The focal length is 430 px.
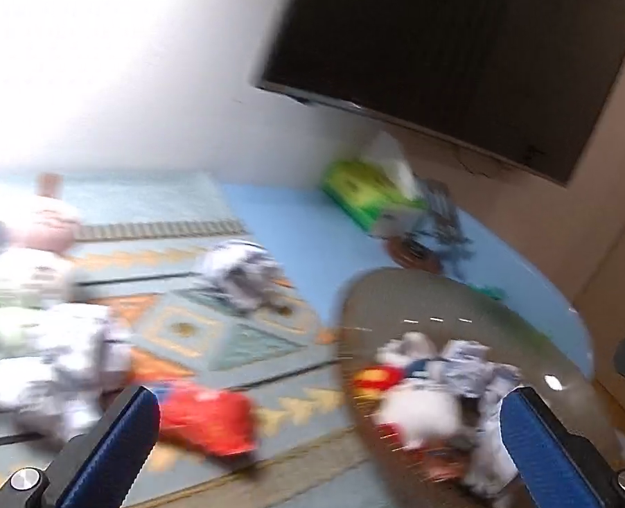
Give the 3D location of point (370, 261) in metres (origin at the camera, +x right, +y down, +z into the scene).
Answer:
(0.071, 0.009, 0.522)

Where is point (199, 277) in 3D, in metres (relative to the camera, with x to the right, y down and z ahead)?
(-0.101, 0.021, 0.374)

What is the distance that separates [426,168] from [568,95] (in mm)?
360

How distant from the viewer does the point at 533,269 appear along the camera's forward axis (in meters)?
0.505

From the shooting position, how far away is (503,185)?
3.158 feet

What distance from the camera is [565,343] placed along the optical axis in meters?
0.465

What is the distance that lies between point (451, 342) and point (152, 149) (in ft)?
1.278

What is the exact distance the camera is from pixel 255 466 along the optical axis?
23.5cm

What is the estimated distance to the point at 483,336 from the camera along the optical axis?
0.382 metres

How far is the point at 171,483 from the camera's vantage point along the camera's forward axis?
205 millimetres

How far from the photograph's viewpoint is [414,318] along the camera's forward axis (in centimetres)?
36.9

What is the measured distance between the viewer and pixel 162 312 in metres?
0.319

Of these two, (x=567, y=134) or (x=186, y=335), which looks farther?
(x=567, y=134)

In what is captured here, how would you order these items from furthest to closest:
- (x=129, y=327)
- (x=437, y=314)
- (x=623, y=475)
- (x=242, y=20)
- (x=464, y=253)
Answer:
(x=464, y=253) → (x=242, y=20) → (x=437, y=314) → (x=129, y=327) → (x=623, y=475)

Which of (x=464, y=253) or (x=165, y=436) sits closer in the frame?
(x=165, y=436)

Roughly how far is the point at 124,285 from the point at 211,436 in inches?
6.42

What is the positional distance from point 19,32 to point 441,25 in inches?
18.47

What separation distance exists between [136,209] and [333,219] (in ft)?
0.896

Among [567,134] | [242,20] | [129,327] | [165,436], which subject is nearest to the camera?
[165,436]

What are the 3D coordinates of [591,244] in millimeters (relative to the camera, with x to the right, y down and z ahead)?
(1342, -58, 1744)

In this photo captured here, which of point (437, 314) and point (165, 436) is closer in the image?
point (165, 436)

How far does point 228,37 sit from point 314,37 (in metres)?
0.118

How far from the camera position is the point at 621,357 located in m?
0.129
